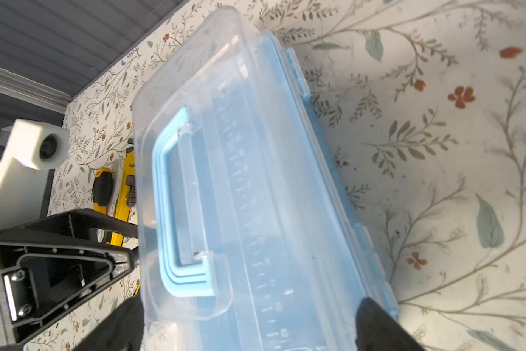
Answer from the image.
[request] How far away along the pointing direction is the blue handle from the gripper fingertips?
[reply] 67 mm.
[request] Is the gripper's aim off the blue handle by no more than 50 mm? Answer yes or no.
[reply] No.
